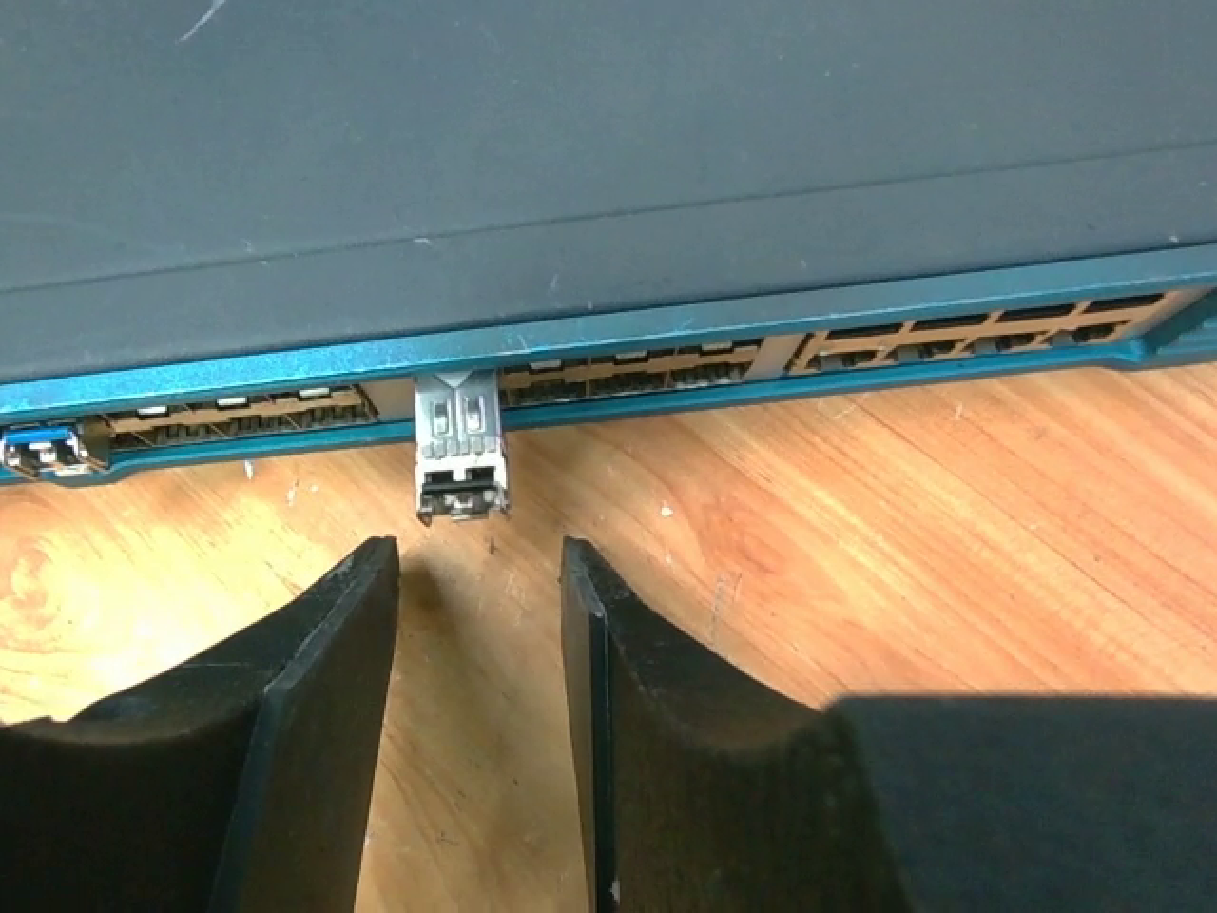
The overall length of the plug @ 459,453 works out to 0.9 inches.
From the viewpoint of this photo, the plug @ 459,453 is 4.9 inches away.
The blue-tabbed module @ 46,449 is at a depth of 5.2 inches.
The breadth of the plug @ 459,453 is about 0.5 inches.
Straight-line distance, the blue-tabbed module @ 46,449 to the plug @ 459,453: 2.7 inches.
